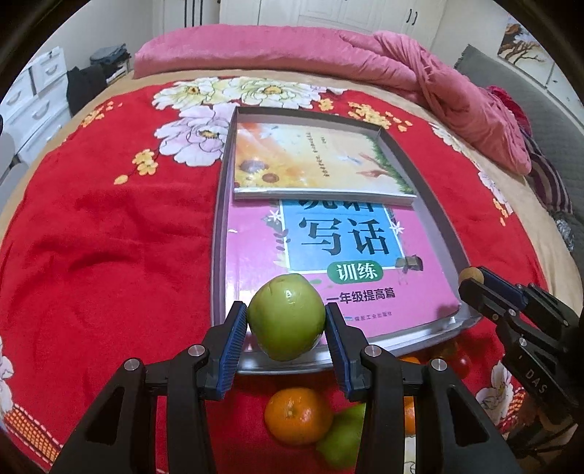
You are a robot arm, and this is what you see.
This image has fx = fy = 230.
Find the distance between the surface at (x=406, y=140) and the camera. Measure in inches. 13 in.
Find the distance between the surface at (x=405, y=315) and the camera. Measure in inches. 6 in.
Find the distance between the surface at (x=131, y=198) and the camera. Measure in inches. 7 in.
Find the distance between the surface at (x=246, y=125) and the camera. Measure in inches. 10 in.
